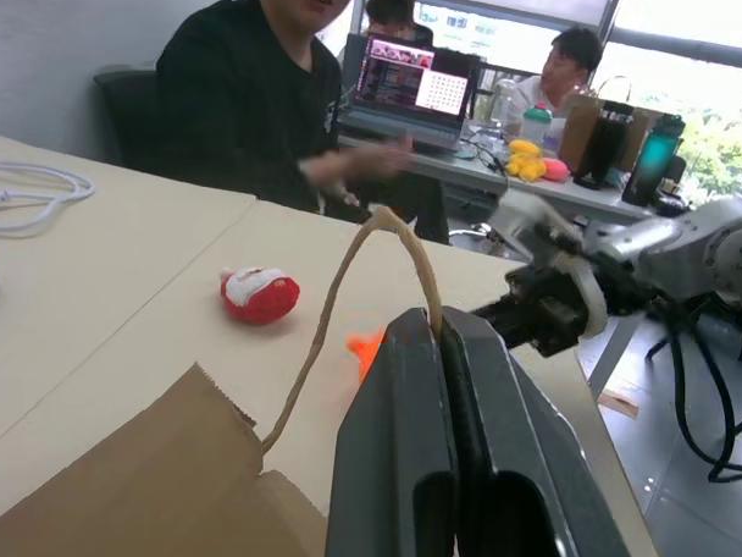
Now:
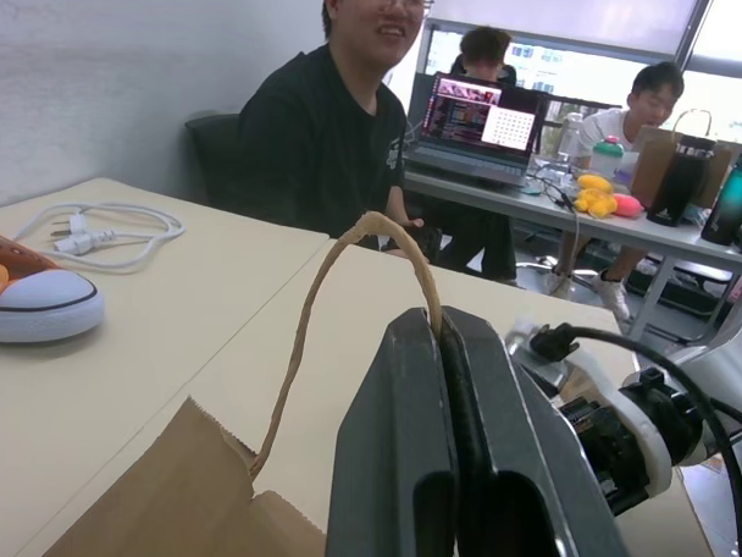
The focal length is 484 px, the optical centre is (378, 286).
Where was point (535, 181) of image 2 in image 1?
[468, 146]
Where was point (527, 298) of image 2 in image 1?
[460, 258]
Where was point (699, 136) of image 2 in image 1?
[621, 101]
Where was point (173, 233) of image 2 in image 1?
[81, 195]
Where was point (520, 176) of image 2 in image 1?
[454, 141]
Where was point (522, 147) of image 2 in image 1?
[456, 111]
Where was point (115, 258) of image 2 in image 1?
[10, 221]
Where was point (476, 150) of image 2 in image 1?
[410, 115]
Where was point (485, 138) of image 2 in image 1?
[419, 102]
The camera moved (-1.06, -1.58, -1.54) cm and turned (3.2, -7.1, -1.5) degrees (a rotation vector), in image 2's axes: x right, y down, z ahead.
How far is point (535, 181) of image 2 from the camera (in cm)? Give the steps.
In image 1: (468, 146)
Lens distortion: small
Corrected for the turn = (468, 146) rotated by (-3.2, 7.1, 1.5) degrees = (533, 174)
Shift in y = 174 - 181 = -7 px, too small to triangulate
Depth: about 130.8 cm
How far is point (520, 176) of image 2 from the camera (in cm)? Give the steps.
In image 1: (454, 141)
Lens distortion: small
Corrected for the turn = (454, 141) rotated by (-3.2, 7.1, 1.5) degrees = (519, 169)
Shift in y = 169 - 176 = -7 px, too small to triangulate
Depth: about 119.9 cm
